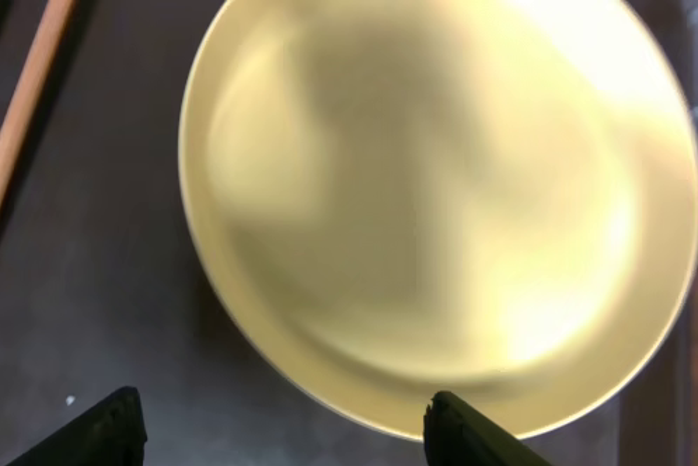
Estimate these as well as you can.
fingertip plane to the round yellow plate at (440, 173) (centimeters):
9.3
gripper-frame vertical shift to the round yellow plate (centimeters):
2.5 up
lateral gap from the jaws to the round yellow plate (centimeters):
5.8 to the right
